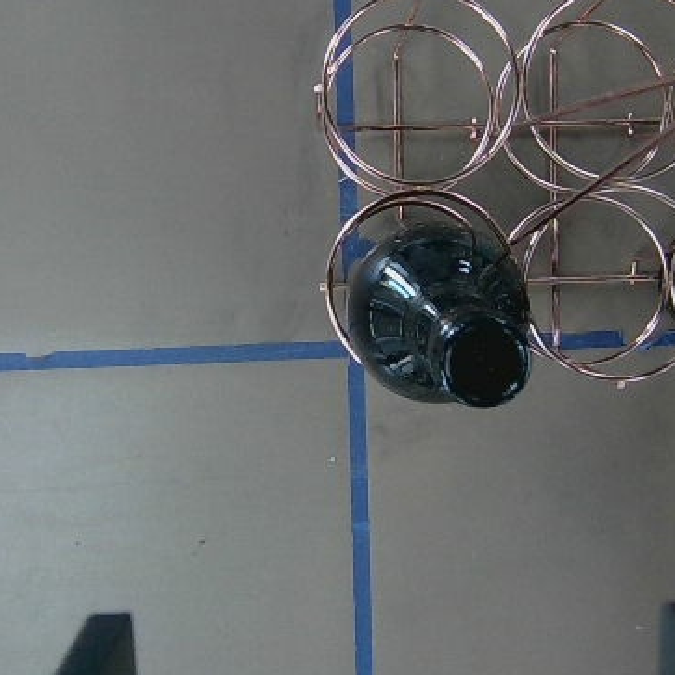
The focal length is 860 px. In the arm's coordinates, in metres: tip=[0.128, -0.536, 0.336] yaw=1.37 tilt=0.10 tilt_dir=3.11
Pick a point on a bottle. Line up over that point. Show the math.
Bottle: at (437, 294)
Where the gripper would land: (361, 414)
Error right in the picture ≈ 0.024 m
Error up in the picture ≈ 0.065 m
Picture right, in the arm's axes = (cos(yaw), sin(yaw)) = (cos(1.37), sin(1.37)) = (0.199, 0.980)
Picture up, in the arm's axes = (-sin(yaw), cos(yaw)) = (-0.980, 0.199)
Move = error right × picture right + error up × picture up = 0.024 × (0.199, 0.980) + 0.065 × (-0.980, 0.199) = (-0.059, 0.036) m
New position = tip + move = (0.128, -0.536) + (-0.059, 0.036) = (0.069, -0.500) m
Length of the move = √((-0.059)² + 0.036²) = 0.069 m
Already lined up (within 0.02 m)? 0.069 ≥ 0.02, so no
